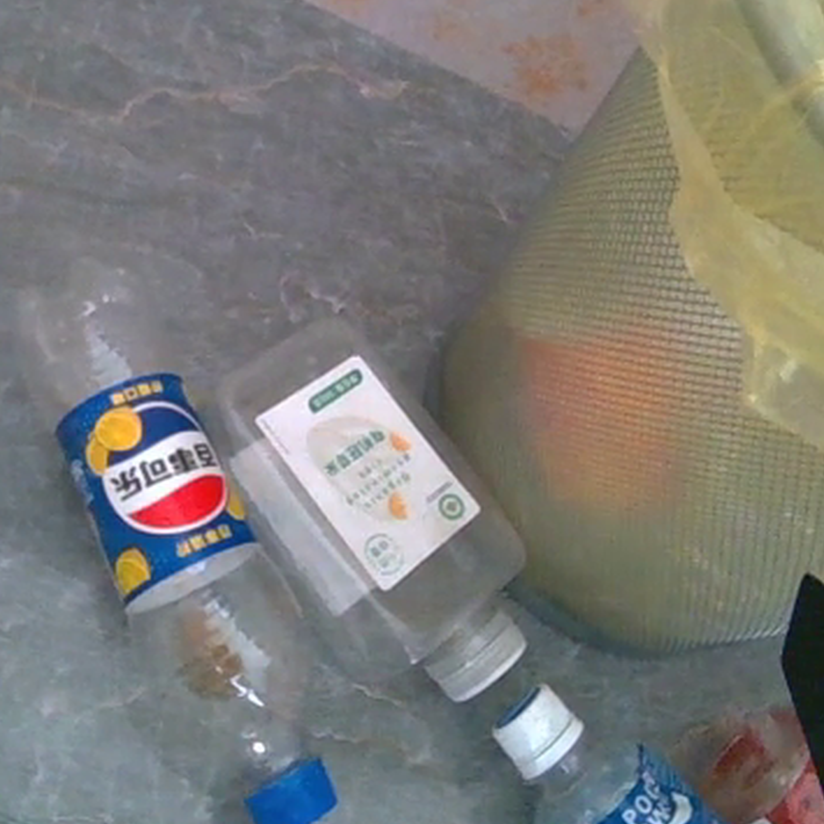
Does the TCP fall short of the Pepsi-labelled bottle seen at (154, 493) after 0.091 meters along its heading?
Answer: yes
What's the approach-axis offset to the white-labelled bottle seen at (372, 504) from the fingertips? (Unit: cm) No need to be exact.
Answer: 23
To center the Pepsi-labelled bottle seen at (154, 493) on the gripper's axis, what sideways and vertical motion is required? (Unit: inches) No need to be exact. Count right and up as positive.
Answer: [-3, -6]
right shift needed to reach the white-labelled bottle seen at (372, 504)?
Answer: yes
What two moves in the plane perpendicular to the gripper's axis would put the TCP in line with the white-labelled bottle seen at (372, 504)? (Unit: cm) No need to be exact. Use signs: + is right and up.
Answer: [1, -17]
